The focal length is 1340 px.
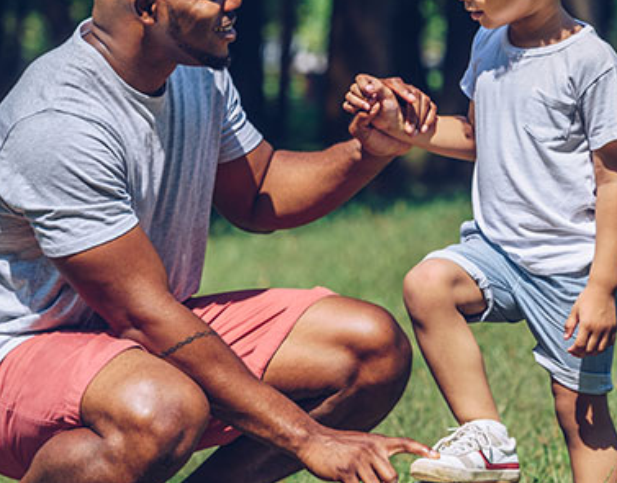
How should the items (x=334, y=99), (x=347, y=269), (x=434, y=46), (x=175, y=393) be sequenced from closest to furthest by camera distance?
(x=175, y=393), (x=347, y=269), (x=334, y=99), (x=434, y=46)

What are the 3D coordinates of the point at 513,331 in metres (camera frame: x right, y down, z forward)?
(1.09, 0.48, 7.15)

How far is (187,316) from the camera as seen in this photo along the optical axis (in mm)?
3499

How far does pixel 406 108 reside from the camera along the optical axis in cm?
402

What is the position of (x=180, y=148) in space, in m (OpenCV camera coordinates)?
(-0.37, -0.27, 3.91)

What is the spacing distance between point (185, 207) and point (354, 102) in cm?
59

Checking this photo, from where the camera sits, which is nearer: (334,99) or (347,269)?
(347,269)

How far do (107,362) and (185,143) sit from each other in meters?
0.75

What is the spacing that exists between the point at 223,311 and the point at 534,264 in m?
0.94

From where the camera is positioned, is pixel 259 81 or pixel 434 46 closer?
pixel 259 81

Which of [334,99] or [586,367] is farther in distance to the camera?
[334,99]

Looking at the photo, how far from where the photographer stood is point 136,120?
3.75m

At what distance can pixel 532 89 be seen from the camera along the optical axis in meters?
3.68

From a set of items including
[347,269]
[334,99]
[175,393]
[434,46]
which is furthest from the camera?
[434,46]

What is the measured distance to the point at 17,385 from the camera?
3.61 m

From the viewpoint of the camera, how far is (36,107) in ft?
11.9

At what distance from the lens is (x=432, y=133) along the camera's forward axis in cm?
403

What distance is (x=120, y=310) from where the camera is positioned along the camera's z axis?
3.51 m

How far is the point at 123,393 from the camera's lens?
133 inches

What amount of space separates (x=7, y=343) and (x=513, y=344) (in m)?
3.63

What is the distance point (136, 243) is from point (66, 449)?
56 cm

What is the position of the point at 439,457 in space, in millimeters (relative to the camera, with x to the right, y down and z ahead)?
(342, 564, 3501)

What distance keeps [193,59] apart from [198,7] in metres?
0.15
